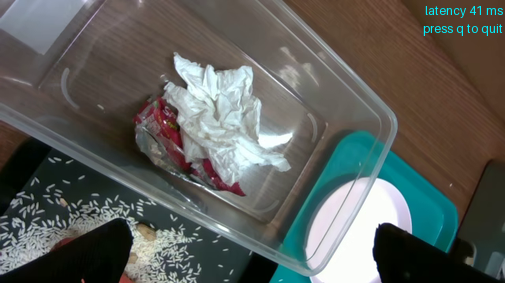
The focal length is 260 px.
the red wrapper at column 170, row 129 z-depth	25.4 centimeters.
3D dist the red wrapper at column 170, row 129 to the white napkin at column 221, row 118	5.1 centimeters.
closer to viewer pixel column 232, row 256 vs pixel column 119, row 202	Pixel column 119, row 202.
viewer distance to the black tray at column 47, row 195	24.2 centimeters.
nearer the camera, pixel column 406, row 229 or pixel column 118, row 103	Pixel column 118, row 103.
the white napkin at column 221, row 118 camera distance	26.5 centimeters.
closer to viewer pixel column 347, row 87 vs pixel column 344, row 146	Pixel column 347, row 87.
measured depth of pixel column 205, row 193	29.9 centimeters.
